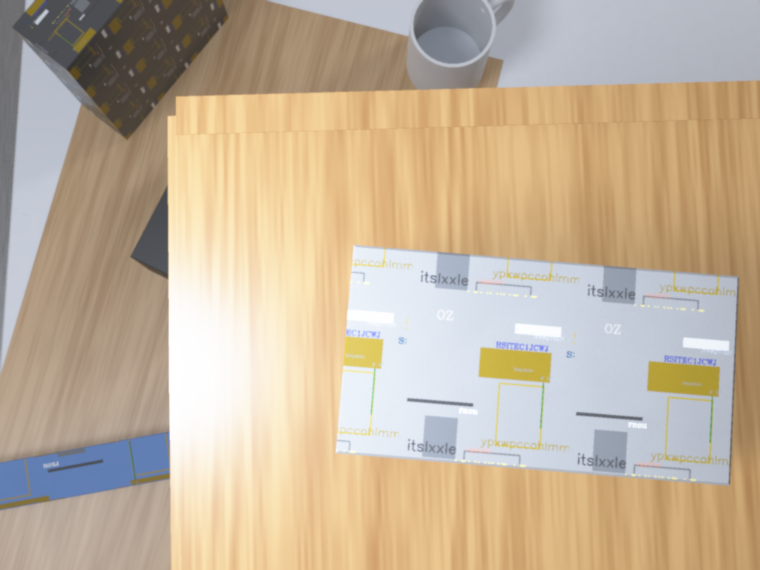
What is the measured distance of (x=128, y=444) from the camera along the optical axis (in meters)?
1.03

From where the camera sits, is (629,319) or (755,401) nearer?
(629,319)

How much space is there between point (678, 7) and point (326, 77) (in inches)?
13.97

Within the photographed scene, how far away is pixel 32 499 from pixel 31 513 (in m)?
0.05

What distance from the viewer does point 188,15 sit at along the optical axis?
1.03m

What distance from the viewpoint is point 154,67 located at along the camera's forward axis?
1042 millimetres

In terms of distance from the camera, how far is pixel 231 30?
1.12 meters

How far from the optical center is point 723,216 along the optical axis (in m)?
0.47

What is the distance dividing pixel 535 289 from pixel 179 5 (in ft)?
2.28

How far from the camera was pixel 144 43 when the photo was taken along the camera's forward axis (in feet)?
3.23

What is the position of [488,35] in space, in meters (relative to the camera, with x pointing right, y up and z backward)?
(0.099, 0.228, -1.045)

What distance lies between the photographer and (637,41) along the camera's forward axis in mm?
1123

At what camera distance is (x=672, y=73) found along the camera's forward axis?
3.673ft

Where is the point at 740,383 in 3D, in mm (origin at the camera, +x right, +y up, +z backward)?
(144, -39, -457)

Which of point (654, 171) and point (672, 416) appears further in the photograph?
point (654, 171)

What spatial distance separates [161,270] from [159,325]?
3.87 inches

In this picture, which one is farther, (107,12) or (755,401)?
(107,12)
